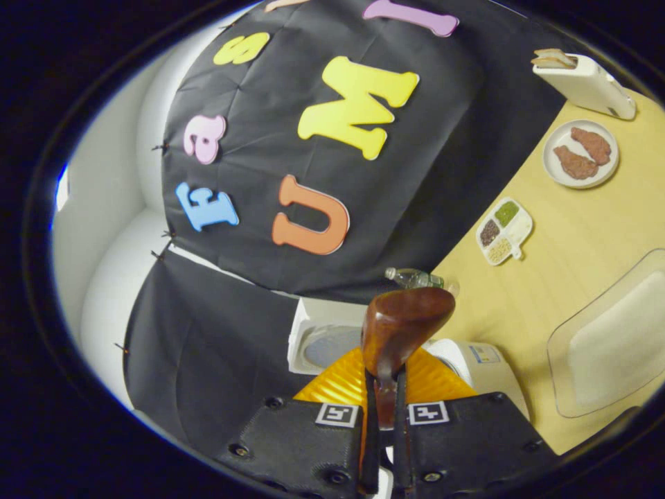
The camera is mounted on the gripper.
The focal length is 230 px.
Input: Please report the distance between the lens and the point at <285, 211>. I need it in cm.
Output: 81.9 centimeters
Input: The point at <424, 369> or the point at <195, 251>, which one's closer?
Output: the point at <424, 369>
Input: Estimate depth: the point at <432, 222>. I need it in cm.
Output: 68.7 centimeters
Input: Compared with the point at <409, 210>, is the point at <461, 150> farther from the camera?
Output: no
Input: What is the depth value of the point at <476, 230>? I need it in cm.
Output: 55.1 centimeters
